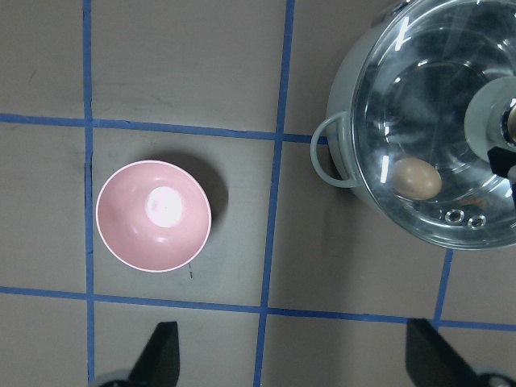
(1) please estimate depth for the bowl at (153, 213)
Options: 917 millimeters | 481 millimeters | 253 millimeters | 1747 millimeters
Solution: 481 millimeters
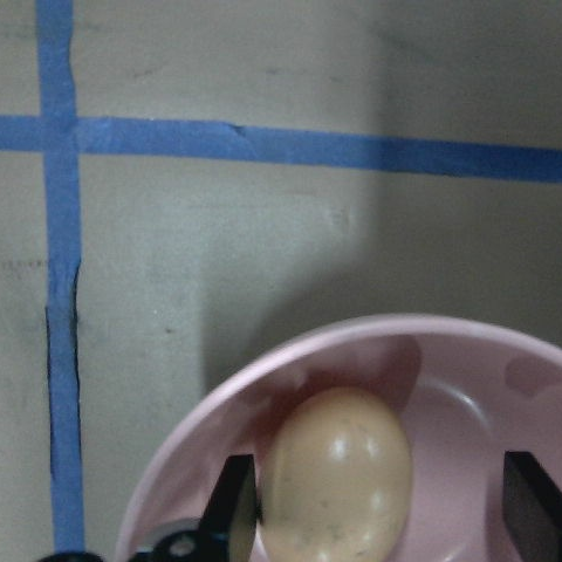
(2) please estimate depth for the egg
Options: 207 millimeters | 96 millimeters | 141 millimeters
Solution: 141 millimeters
